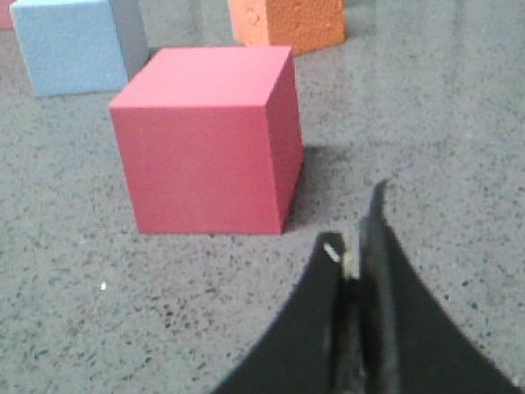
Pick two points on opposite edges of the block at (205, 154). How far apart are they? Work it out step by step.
Real size: about 8.3 cm
Endpoints: (205, 48), (205, 232)
Apparent size = 232 - 48 = 184 px
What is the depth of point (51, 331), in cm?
22.9
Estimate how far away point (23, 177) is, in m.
0.33
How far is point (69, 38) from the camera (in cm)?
40.0
